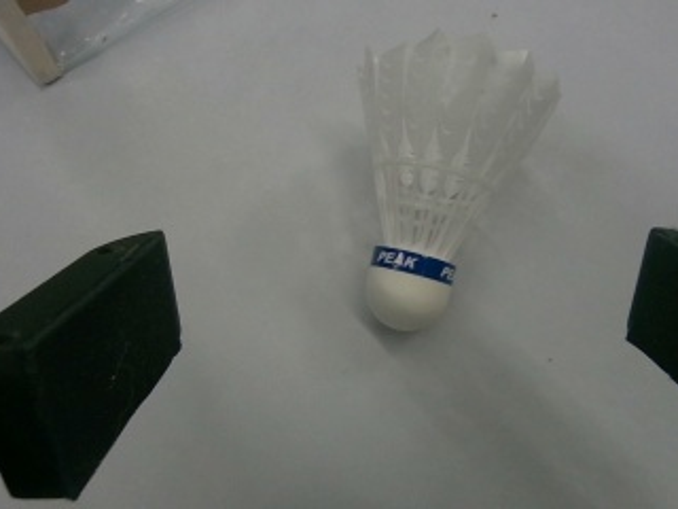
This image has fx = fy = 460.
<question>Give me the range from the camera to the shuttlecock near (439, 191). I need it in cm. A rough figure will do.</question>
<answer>approx. 13 centimeters</answer>
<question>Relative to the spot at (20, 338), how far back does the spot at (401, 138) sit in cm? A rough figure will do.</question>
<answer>approx. 8 centimeters</answer>
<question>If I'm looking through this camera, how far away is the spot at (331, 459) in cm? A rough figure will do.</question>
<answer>approx. 14 centimeters</answer>
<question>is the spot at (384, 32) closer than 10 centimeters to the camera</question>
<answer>no</answer>
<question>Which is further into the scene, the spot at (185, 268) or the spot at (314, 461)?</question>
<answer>the spot at (185, 268)</answer>
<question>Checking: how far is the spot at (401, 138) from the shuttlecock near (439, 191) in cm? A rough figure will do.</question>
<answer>approx. 2 centimeters</answer>
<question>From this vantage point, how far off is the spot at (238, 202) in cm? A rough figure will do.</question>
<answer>approx. 18 centimeters</answer>
